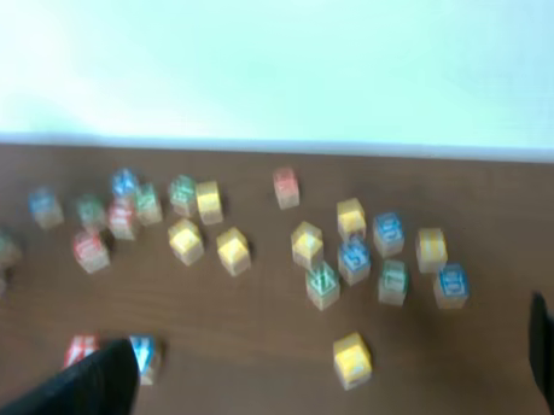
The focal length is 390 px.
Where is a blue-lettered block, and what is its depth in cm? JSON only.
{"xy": [452, 287], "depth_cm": 46.5}
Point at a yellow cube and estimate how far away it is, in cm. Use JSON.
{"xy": [232, 241], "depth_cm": 50.6}
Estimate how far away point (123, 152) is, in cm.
66.2
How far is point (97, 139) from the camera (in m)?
0.677
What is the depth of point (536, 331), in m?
0.091
